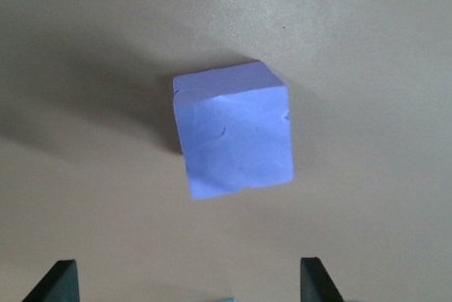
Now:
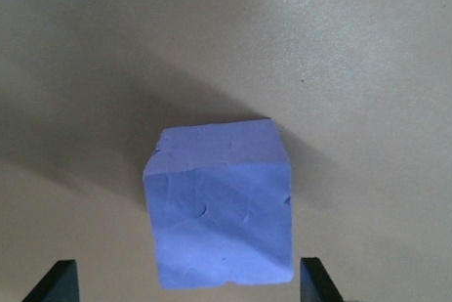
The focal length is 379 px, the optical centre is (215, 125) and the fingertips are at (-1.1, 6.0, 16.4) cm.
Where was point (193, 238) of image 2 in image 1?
[216, 155]
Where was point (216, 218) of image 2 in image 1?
[233, 136]
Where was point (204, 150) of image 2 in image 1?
[215, 85]
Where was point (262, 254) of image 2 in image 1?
[269, 162]
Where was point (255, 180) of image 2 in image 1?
[261, 101]
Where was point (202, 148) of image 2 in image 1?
[213, 84]
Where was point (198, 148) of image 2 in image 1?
[210, 85]
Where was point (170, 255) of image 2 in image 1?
[198, 170]
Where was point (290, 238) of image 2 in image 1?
[290, 146]
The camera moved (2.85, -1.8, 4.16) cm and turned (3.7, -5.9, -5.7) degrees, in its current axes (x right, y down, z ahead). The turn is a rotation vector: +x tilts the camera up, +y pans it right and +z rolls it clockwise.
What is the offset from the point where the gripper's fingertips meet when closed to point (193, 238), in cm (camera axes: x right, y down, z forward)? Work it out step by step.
Match in image 1: (216, 155)
Lens distortion: small
With the camera's turn undone = (216, 155) rotated by (-3.7, 5.9, 5.7) degrees = (251, 182)
Parallax in x = 251 - 193 = 58 px
Pixels from centre = 251 - 215 = 36 px
Depth = (focal length * move right - pixels from centre * move ahead) / parallax = (379 * 2.85 - 36 * 4.16) / 58 = (1080.15 - 149.76) / 58 = 930.39 / 58 = 16.0 cm
Right of the camera = (x - centre x) * depth / focal length = (193 - 215) * 16.0 / 379 = -0.9 cm
Down from the camera = (y - centre y) * depth / focal length = (238 - 125) * 16.0 / 379 = 4.8 cm
Offset = (right, down, depth) - fingertips = (-0.9, 4.8, 16.0) - (-1.1, 6.0, 16.4) = (0.2, -1.2, -0.4) cm
Would the fingertips close on that exact spot? maybe
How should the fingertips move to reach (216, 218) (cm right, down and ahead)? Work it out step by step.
Match in image 1: (233, 136)
Lens distortion: small
With the camera's turn undone = (233, 136) rotated by (-3.7, 5.9, 5.7) degrees = (270, 165)
Parallax in x = 270 - 216 = 54 px
Pixels from centre = 270 - 215 = 55 px
Depth = (focal length * move right - pixels from centre * move ahead) / parallax = (379 * 2.85 - 55 * 4.16) / 54 = (1080.15 - 228.8) / 54 = 851.35 / 54 = 15.8 cm
Right of the camera = (x - centre x) * depth / focal length = (216 - 215) * 15.8 / 379 = 0.0 cm
Down from the camera = (y - centre y) * depth / focal length = (218 - 125) * 15.8 / 379 = 3.9 cm
Offset = (right, down, depth) - fingertips = (0.0, 3.9, 15.8) - (-1.1, 6.0, 16.4) = (1.1, -2.1, -0.6) cm
Would the fingertips close on that exact spot? no
